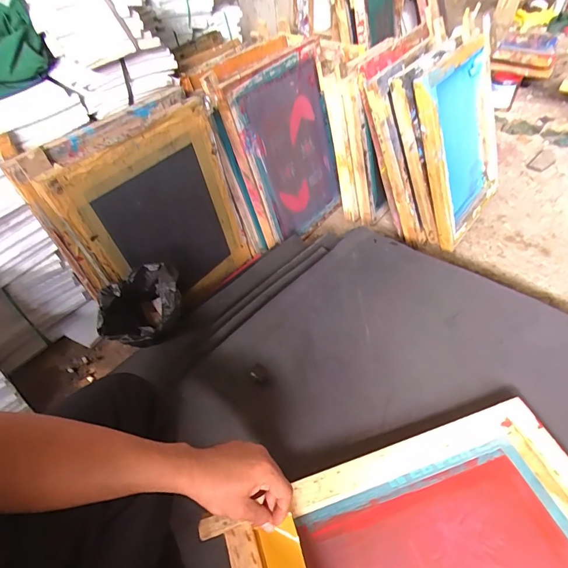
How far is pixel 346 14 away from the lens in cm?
129.4

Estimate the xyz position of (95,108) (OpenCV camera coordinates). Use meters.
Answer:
(-0.351, -0.327, 0.710)

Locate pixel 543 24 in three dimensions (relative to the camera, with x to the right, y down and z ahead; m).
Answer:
(1.325, -1.328, 1.945)

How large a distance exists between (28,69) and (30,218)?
27.5cm

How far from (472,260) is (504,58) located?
86.8 centimetres

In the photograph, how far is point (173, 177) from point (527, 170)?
113.6 cm

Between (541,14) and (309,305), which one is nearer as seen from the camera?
(309,305)

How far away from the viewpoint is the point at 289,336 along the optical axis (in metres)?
0.716

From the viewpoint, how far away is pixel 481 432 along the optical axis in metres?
0.572

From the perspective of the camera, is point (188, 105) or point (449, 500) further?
point (188, 105)

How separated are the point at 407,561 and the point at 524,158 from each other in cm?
128.4

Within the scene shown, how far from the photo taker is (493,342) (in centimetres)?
70.2

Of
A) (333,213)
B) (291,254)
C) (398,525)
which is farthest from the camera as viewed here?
(333,213)

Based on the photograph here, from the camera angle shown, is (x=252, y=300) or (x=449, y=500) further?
(x=252, y=300)

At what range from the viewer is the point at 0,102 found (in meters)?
0.638

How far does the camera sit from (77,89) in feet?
2.210

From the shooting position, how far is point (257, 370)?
2.206ft

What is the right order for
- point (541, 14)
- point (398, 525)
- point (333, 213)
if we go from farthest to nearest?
1. point (541, 14)
2. point (333, 213)
3. point (398, 525)

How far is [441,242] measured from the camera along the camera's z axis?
3.383 feet

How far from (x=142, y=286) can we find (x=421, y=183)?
71.5cm

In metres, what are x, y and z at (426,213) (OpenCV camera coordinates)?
(0.379, -0.188, 1.017)

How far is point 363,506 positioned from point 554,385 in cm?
38.5

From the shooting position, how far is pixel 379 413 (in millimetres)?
622
